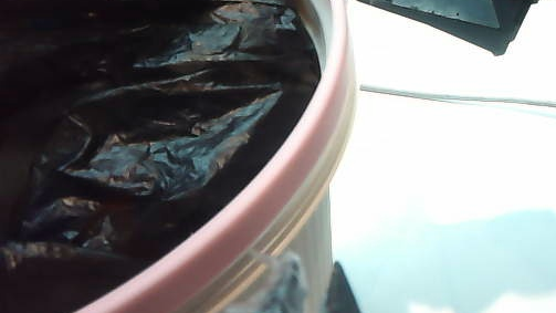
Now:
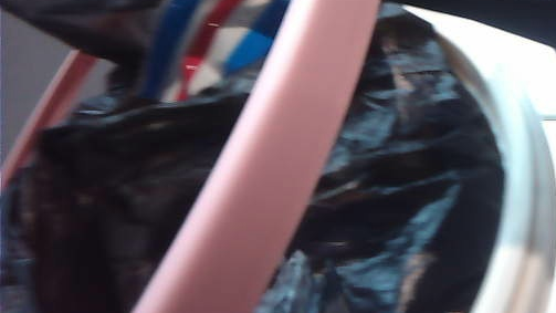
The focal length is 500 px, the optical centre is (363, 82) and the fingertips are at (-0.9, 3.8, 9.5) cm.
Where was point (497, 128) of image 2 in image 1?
[322, 63]
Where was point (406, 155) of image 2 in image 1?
[241, 63]
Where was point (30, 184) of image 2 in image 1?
out of view
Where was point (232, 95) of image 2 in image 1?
out of view
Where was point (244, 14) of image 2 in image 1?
out of view
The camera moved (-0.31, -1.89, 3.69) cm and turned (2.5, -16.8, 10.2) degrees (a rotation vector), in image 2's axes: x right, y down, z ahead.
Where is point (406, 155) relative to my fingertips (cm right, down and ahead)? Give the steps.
Same point in image 1: (241, 63)
Lens distortion: small
Corrected for the turn = (241, 63) rotated by (-2.5, 16.8, -10.2) degrees = (390, 94)
Shift in y = 94 - 155 = -61 px
Pixels from centre = 94 - 82 = 12 px
Depth = (focal length * move down - pixels from centre * move ahead) / shift = (500 * (-1.89) - 12 * 3.69) / (-61) = (-945 - 44.28) / (-61) = -989.28 / (-61) = 16.2 cm
Right of the camera = (x - centre x) * depth / focal length = (406 - 363) * 16.2 / 500 = 1.4 cm
Down from the camera = (y - centre y) * depth / focal length = (155 - 82) * 16.2 / 500 = 2.4 cm
From the fingertips = (right, down, depth) - fingertips = (1.4, 2.4, 16.2) - (-0.9, 3.8, 9.5) = (2.3, -1.4, 6.7) cm
Is that point where the fingertips would close? no
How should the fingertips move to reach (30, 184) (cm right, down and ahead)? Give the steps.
Same point in image 1: out of view, so can't triangulate
Estimated depth ≈ 23.9 cm
Right of the camera = (x - centre x) * depth / focal length = (30 - 363) * 23.9 / 500 = -15.9 cm
Down from the camera = (y - centre y) * depth / focal length = (184 - 82) * 23.9 / 500 = 4.9 cm
From the fingertips = (right, down, depth) - fingertips = (-15.9, 4.9, 23.9) - (-0.9, 3.8, 9.5) = (-15.0, 1.1, 14.4) cm
Is that point where the fingertips would close? no
